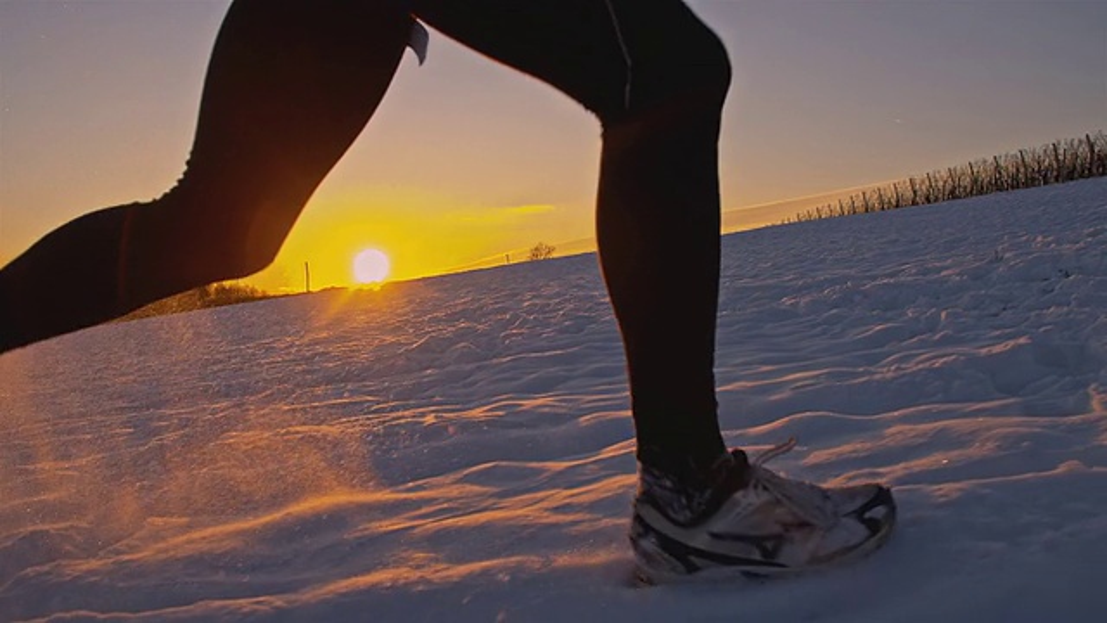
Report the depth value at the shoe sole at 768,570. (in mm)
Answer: Approx. 1382 millimetres
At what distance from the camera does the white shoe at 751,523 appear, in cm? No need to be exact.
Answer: Approx. 140 centimetres
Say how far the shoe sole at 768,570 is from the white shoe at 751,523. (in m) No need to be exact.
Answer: Approx. 0.05 metres
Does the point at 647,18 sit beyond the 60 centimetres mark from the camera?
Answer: Yes
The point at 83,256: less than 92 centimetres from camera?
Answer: No
